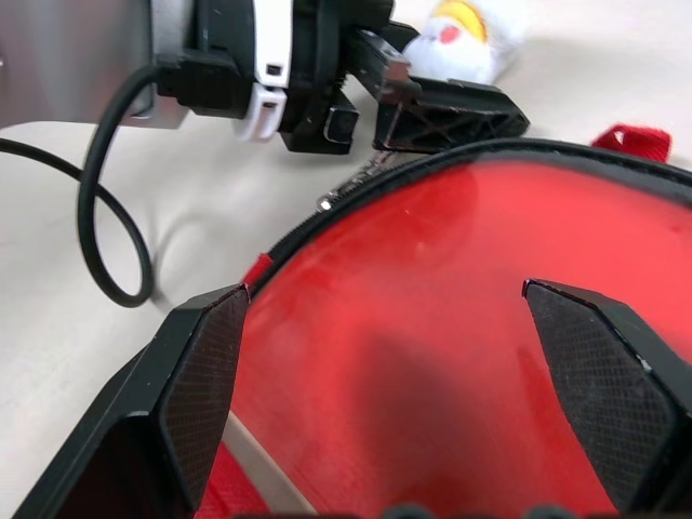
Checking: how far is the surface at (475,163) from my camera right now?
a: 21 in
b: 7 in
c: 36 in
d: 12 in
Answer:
b
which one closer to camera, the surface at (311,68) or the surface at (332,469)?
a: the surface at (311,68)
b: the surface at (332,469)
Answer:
b
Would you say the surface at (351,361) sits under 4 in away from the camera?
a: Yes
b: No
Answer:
b
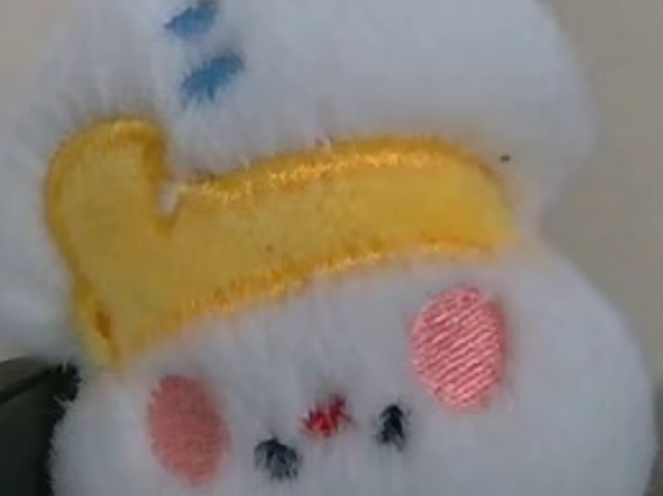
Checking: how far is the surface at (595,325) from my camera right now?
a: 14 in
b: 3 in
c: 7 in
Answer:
b
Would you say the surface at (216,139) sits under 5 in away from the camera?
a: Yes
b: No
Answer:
a
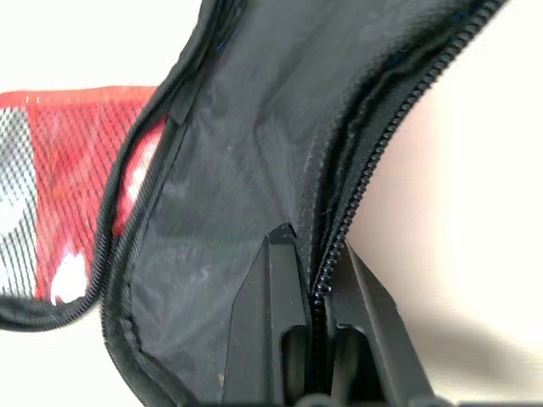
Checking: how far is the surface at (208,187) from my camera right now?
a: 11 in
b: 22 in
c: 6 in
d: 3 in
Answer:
c
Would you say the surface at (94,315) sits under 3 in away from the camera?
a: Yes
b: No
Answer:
b
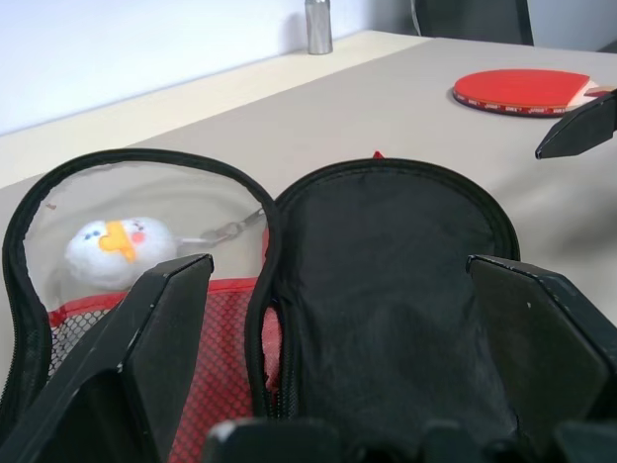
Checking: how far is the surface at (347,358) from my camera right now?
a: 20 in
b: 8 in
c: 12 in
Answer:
b
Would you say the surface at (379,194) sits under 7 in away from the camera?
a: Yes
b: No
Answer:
b
